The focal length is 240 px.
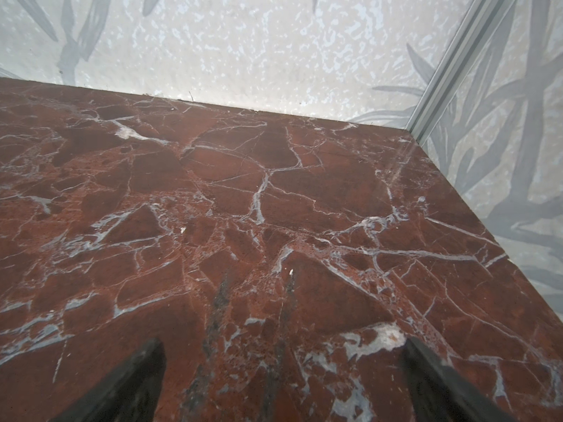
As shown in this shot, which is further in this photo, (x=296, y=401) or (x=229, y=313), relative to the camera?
(x=229, y=313)

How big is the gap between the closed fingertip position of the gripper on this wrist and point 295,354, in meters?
0.080

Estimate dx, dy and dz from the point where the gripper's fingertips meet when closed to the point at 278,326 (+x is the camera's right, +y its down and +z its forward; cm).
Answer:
(0.0, 2.7, 7.8)

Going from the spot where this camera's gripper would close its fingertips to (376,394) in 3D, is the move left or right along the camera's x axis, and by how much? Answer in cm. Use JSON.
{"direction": "right", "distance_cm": 6.4}

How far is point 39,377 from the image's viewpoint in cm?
13.1

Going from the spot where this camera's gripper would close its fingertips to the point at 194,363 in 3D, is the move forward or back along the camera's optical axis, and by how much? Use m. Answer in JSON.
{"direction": "forward", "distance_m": 0.054}

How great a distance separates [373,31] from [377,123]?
14.8cm

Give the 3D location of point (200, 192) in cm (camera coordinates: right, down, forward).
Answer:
(-8.4, -1.7, 24.6)

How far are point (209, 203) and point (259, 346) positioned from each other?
13.4 centimetres

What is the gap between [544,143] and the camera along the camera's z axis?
285 millimetres

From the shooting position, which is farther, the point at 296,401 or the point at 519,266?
the point at 519,266

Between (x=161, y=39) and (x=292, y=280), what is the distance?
0.379 m

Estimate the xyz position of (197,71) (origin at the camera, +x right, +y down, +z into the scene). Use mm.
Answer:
(-136, -210, 383)

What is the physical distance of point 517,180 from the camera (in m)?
0.308

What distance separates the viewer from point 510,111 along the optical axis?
32.3 cm

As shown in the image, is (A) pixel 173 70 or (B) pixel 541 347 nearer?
(B) pixel 541 347

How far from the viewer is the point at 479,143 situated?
0.359 m

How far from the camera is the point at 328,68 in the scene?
1.307ft

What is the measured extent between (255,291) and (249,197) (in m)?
0.099

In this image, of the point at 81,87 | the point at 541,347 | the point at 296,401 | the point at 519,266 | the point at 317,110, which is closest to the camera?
the point at 296,401

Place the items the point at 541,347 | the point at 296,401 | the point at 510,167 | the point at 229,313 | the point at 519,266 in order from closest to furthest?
the point at 296,401 < the point at 229,313 < the point at 541,347 < the point at 519,266 < the point at 510,167

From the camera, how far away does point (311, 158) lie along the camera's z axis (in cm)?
32.1

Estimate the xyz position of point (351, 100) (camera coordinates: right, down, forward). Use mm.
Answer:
(127, -189, 436)

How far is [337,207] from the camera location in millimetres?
266

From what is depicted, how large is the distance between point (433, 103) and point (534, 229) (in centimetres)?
24.3

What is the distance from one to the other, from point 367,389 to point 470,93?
1.421ft

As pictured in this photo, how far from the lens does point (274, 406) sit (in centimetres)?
14.1
